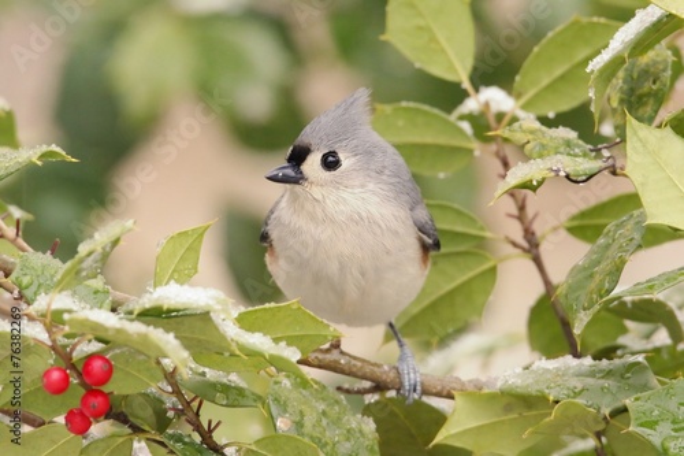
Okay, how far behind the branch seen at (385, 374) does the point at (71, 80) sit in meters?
Roughly 0.278 m
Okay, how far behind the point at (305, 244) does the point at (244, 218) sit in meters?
Roughly 0.193 m
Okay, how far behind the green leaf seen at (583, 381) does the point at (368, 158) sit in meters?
Roughly 0.207 m
